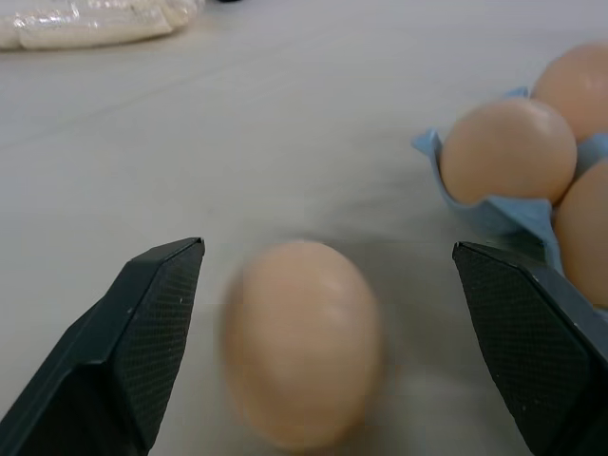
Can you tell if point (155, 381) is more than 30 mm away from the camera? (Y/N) Y
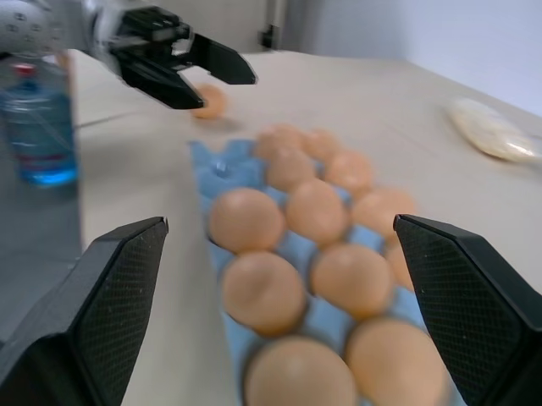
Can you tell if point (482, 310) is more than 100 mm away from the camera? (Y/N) N
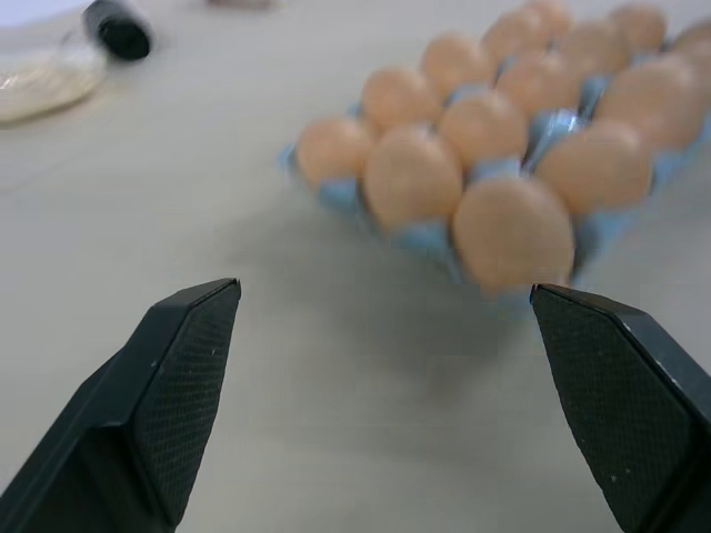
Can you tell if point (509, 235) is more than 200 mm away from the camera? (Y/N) N
